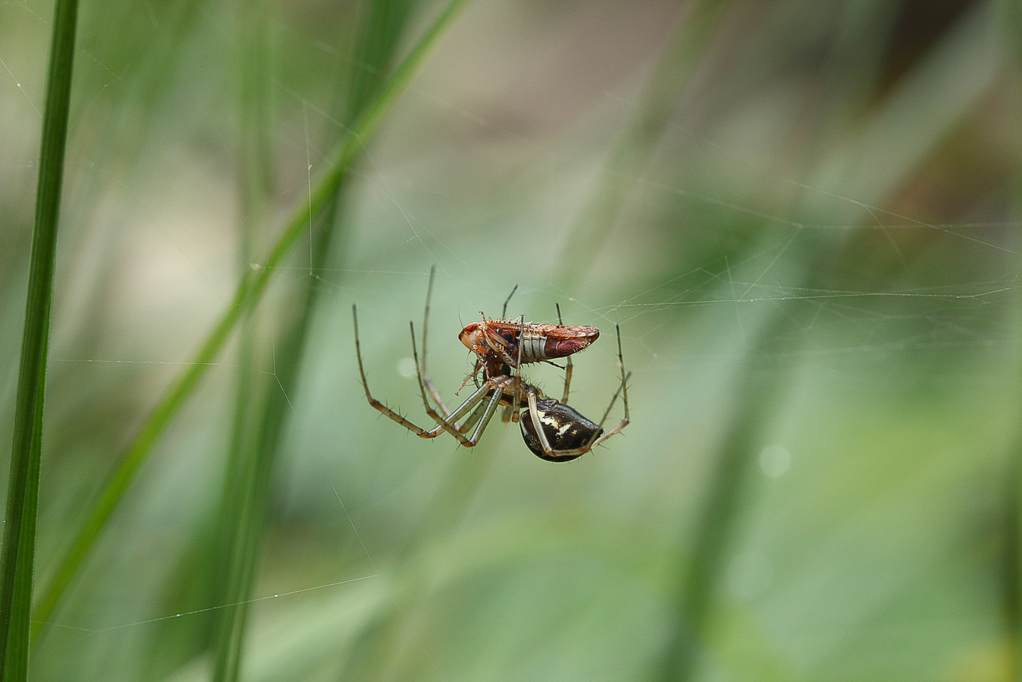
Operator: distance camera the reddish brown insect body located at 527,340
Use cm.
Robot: 3.8 centimeters
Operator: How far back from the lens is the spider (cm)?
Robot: 4.2 centimeters
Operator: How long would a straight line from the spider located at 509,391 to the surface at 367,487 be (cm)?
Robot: 1.6 centimeters
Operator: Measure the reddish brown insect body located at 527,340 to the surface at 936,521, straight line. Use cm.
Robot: 3.3 centimeters
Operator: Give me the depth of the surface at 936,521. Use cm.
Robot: 5.1 centimeters
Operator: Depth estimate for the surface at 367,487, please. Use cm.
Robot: 5.3 centimeters
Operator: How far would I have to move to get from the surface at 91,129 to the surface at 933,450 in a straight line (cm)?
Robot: 5.7 centimeters
